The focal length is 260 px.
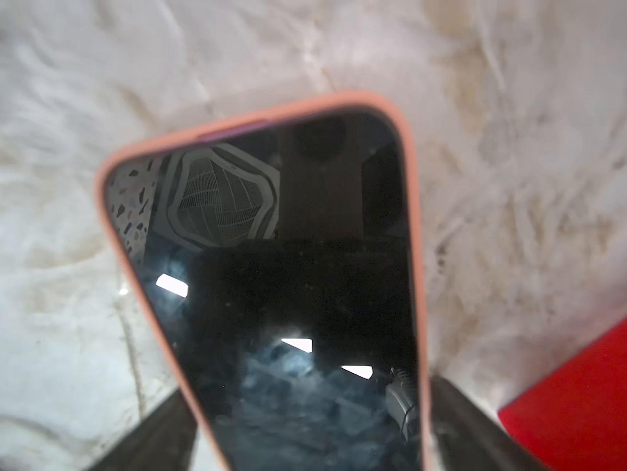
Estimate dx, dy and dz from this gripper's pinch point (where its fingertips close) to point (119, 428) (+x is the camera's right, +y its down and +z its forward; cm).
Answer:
(-7.4, 1.4, 0.4)

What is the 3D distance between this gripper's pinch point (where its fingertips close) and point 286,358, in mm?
21

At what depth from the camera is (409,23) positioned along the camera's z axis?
5.8cm

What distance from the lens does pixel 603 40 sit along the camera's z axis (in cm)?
5.9

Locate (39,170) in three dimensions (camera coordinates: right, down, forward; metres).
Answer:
(-0.068, -0.015, 0.066)

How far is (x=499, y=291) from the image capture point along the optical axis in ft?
0.26

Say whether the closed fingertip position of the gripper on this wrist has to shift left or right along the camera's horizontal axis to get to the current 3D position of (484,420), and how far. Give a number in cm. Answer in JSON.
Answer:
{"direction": "right", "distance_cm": 4.5}

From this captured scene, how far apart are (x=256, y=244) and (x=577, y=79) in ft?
0.28

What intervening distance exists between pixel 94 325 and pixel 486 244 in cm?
12.0

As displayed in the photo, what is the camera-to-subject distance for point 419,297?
79 millimetres

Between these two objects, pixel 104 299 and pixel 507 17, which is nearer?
pixel 507 17

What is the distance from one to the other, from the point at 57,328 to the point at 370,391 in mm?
104

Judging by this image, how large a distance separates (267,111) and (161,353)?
0.08 meters

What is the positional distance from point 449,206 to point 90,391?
13.1 centimetres

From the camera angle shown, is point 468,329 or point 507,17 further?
point 468,329

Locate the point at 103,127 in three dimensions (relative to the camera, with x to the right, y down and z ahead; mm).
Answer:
(-49, -24, 63)

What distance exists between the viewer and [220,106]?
62mm

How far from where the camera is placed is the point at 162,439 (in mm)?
70

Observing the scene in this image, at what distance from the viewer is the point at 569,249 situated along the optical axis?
7.4cm

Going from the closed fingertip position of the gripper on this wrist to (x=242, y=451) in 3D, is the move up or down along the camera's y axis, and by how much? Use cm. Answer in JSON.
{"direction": "down", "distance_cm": 2.3}

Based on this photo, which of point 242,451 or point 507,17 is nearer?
point 507,17

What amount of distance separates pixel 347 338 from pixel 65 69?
0.09 meters

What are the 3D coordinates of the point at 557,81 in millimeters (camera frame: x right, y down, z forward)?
(56, -33, 61)

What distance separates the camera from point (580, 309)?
8.0 cm

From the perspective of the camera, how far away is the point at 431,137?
0.214 ft
